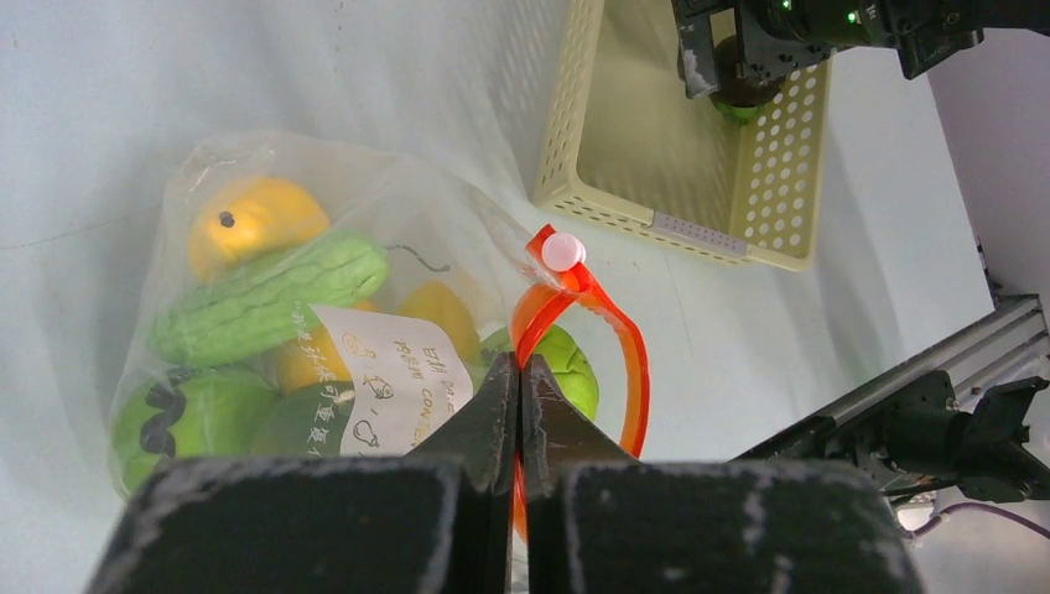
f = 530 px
<question>Width across the green food at (242, 314), please. [inches] Answer in JSON.</question>
<answer>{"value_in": 1.8}</answer>
<question>What is the true length of the green food at (242, 314), not its size in pixels? [inches] Answer in JSON.</question>
<answer>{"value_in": 4.9}</answer>
<question>Give an estimate of the distance between the green food at (242, 314) and the yellow basket at (690, 180). [inches] Answer in JSON.</question>
<answer>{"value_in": 14.2}</answer>
